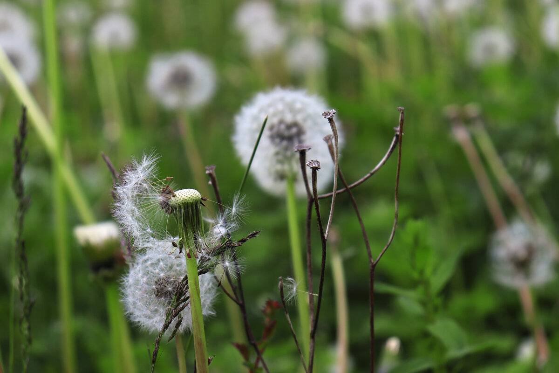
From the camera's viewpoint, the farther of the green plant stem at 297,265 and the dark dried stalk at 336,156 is the green plant stem.
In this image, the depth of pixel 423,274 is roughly thirty-five centimetres.
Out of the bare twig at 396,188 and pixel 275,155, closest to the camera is the bare twig at 396,188.
